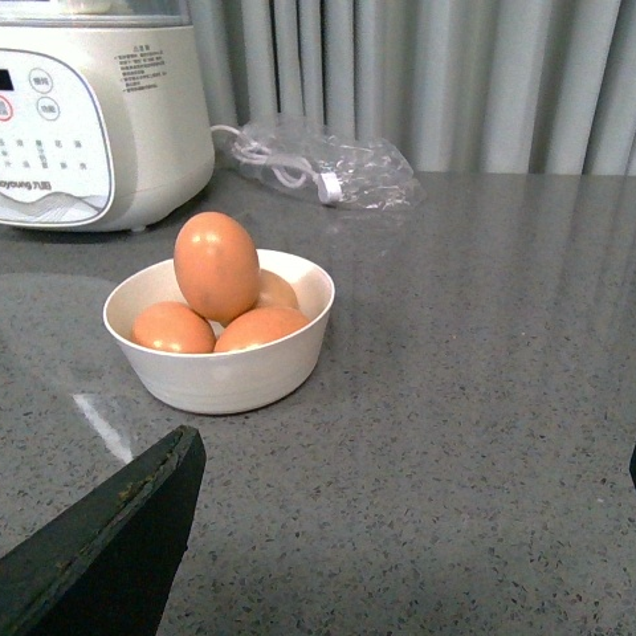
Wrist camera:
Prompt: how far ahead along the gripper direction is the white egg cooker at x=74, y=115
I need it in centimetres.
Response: Around 33.6 cm forward.

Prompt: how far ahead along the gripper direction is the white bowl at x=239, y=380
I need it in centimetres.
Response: Around 12.3 cm forward.

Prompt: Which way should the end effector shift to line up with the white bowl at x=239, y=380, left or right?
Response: I'm going with left.

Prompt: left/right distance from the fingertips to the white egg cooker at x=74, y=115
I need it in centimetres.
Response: Roughly 22.4 cm left.

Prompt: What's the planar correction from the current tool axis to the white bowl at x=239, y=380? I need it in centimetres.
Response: Shift 6.7 cm left and 7.5 cm down.

